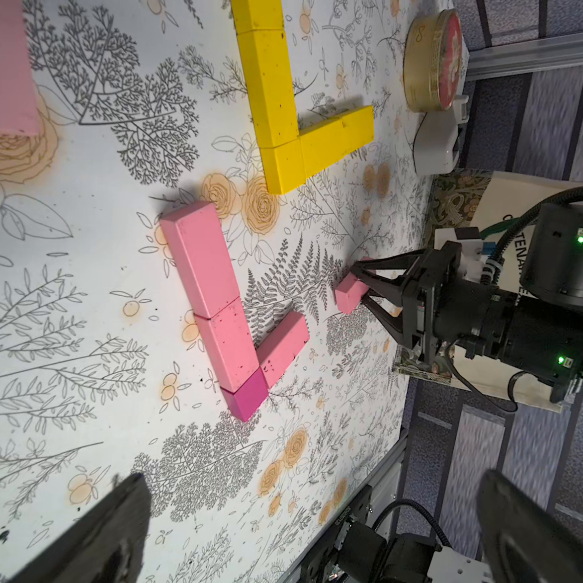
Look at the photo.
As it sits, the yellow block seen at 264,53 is 1.6 cm tall.
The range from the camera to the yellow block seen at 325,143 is 27.1 cm.
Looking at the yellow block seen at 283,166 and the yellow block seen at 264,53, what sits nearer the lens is the yellow block seen at 264,53.
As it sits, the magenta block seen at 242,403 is 1.5 cm tall.
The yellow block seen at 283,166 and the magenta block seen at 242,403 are 16.2 cm apart.
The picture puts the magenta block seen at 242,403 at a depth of 24.6 cm.
